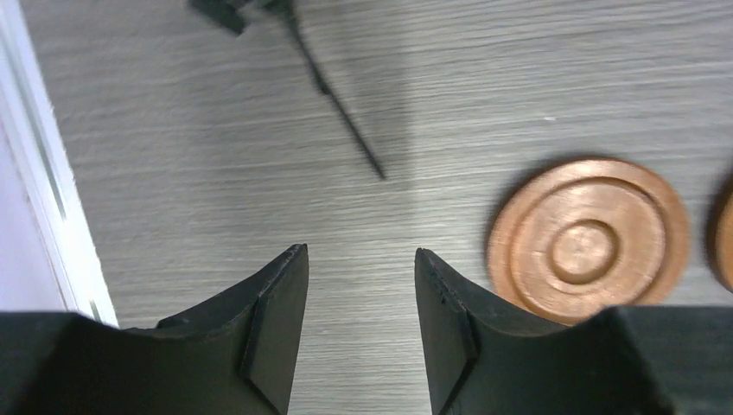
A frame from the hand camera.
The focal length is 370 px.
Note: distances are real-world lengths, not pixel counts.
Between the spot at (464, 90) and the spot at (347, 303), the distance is fifteen centimetres.
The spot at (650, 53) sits nineteen centimetres from the camera.
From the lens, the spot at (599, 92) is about twenty centimetres away.
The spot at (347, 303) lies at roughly twenty-four centimetres from the camera.
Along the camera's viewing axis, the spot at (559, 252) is twenty-two centimetres out.
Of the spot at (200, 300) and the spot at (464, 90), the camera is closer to the spot at (464, 90).
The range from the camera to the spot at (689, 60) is nineteen centimetres.
